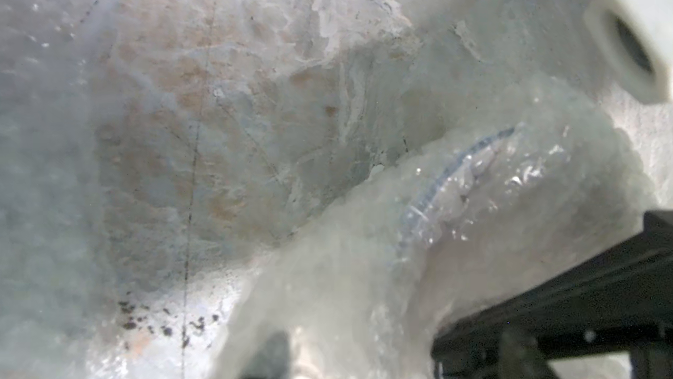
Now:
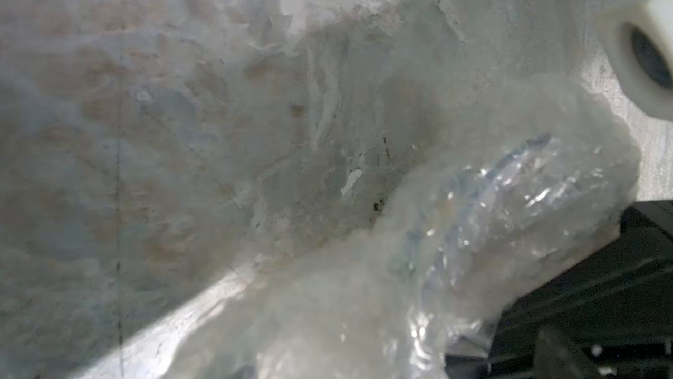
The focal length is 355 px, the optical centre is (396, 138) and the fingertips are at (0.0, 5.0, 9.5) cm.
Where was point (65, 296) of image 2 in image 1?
[153, 234]
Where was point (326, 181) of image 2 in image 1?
[352, 171]
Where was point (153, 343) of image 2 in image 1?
[208, 285]
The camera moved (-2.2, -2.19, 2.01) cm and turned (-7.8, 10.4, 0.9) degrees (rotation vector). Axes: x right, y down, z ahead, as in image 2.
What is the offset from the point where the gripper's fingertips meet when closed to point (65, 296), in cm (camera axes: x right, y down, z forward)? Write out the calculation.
Same point in image 1: (153, 234)
Lens distortion: small
Corrected for the turn = (153, 234) rotated by (7.8, -10.4, -0.9) degrees = (55, 199)
Parallax in y = 199 - 296 = -97 px
Pixels from centre = 199 - 138 = 61 px
Depth = (focal length * move down - pixels from centre * move ahead) / parallax = (355 * (-2.19) - 61 * 2.01) / (-97) = (-777.45 - 122.61) / (-97) = -900.06 / (-97) = 9.3 cm
Right of the camera ~ -8.7 cm
Down from the camera ~ 3.9 cm
Offset = (right, down, depth) - fingertips = (-8.7, 3.9, 9.3) - (0.0, 5.0, 9.5) = (-8.7, -1.1, -0.2) cm
Between the fingers? no
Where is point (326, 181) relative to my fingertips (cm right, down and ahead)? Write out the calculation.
Same point in image 1: (352, 171)
Lens distortion: small
Corrected for the turn = (352, 171) rotated by (7.8, -10.4, -0.9) degrees = (285, 124)
Parallax in y = 124 - 181 = -57 px
Pixels from centre = 124 - 138 = -14 px
Depth = (focal length * move down - pixels from centre * move ahead) / parallax = (355 * (-2.19) - (-14) * 2.01) / (-57) = (-777.45 - (-28.14)) / (-57) = -749.31 / (-57) = 13.1 cm
Right of the camera = (x - centre x) * depth / focal length = (326 - 396) * 13.1 / 355 = -2.6 cm
Down from the camera = (y - centre y) * depth / focal length = (181 - 138) * 13.1 / 355 = 1.6 cm
Offset = (right, down, depth) - fingertips = (-2.6, 1.6, 13.1) - (0.0, 5.0, 9.5) = (-2.6, -3.4, 3.6) cm
Between the fingers? no
